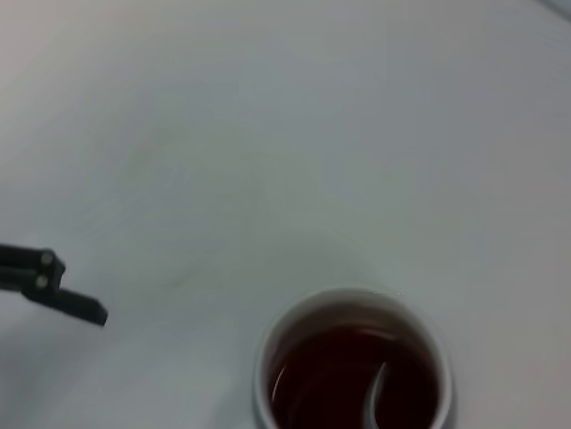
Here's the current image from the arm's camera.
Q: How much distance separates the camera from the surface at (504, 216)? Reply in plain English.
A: The surface at (504, 216) is at a depth of 43.2 cm.
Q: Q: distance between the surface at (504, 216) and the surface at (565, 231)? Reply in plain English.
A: Taking depth into account, the surface at (504, 216) and the surface at (565, 231) are 3.1 cm apart.
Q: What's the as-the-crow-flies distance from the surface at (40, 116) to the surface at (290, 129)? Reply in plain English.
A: Measured in 3D, the distance from the surface at (40, 116) to the surface at (290, 129) is 15.8 cm.
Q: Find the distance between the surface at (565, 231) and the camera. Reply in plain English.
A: The surface at (565, 231) lies at roughly 42.6 cm from the camera.
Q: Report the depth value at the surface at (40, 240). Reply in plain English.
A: The distance between the lens and the surface at (40, 240) is 45.2 cm.
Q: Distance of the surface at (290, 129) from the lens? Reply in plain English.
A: The range from the camera to the surface at (290, 129) is 46.9 cm.
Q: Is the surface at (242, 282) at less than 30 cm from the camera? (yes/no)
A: no
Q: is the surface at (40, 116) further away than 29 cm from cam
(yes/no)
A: yes
